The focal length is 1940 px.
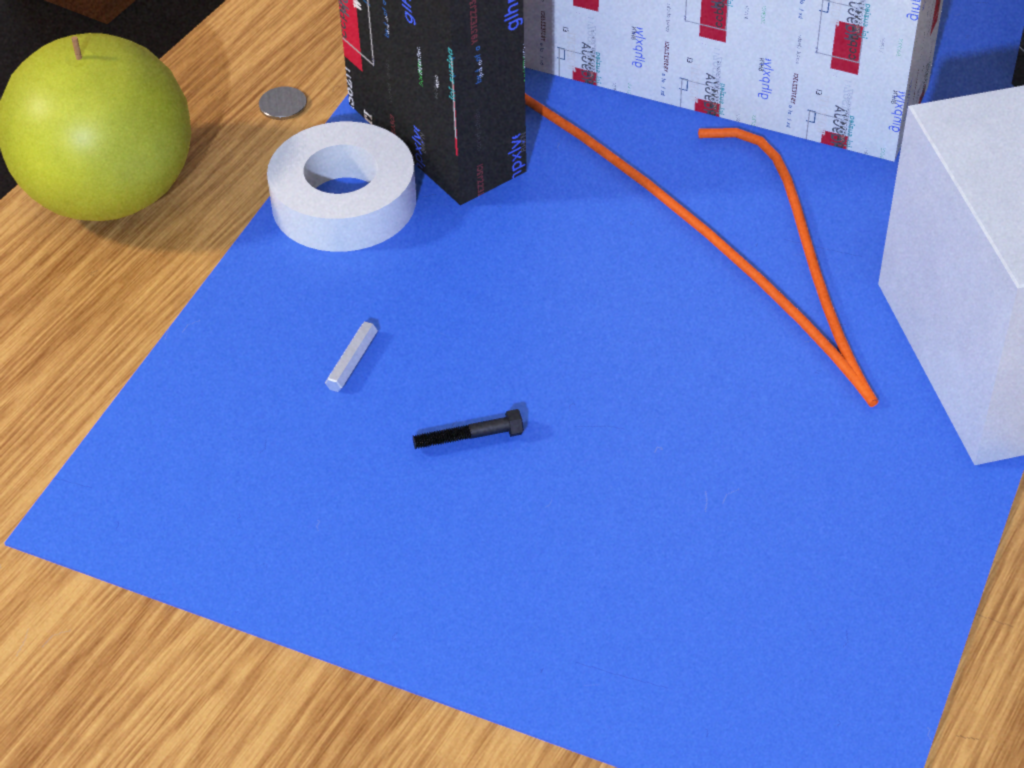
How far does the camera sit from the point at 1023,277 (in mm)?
671

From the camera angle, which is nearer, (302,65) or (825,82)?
(825,82)

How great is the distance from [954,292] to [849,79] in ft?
0.487

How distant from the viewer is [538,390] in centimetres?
77.0

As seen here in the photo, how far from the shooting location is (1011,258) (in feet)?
2.223

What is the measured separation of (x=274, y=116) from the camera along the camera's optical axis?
2.911ft

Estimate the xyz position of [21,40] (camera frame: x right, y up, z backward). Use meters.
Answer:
(-0.613, 0.429, -2.420)

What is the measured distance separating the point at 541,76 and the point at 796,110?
0.403 feet

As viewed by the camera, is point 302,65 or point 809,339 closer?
point 809,339

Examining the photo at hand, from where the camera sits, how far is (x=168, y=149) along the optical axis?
811mm

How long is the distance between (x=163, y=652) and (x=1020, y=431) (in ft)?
1.074

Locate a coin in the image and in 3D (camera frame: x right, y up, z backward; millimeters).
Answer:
(282,103), at (-106, 129, -893)

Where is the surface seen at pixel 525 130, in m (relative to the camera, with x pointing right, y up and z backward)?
(0.006, 0.110, -0.840)

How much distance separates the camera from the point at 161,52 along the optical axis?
239.8cm

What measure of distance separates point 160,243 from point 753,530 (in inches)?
11.43

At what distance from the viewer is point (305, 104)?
89.3cm

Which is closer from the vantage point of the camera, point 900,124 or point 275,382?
point 275,382

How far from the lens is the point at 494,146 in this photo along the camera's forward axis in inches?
32.81
